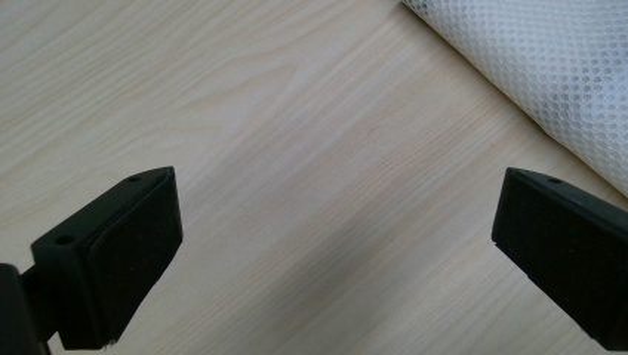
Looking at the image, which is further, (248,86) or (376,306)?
(248,86)

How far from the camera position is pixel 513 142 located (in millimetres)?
175

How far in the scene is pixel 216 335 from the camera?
0.511ft

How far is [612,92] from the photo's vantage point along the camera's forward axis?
0.16m

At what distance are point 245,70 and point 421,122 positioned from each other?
0.357 ft

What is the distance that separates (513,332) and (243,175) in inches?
6.08

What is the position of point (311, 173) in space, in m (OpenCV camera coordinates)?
(-0.001, -0.002, 0.176)

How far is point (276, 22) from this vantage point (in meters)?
0.20

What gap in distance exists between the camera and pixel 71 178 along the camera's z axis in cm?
18.2

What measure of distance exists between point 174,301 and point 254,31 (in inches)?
6.42

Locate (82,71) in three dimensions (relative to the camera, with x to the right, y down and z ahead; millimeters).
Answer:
(-147, -67, 202)

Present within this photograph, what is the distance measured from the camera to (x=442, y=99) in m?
0.18

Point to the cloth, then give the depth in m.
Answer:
[547, 67], 0.170 m

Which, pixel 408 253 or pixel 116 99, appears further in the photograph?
pixel 116 99

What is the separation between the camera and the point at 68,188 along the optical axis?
181 mm

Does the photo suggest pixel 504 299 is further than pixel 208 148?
No

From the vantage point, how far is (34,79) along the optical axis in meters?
0.20

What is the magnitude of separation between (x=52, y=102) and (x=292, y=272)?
7.11 inches
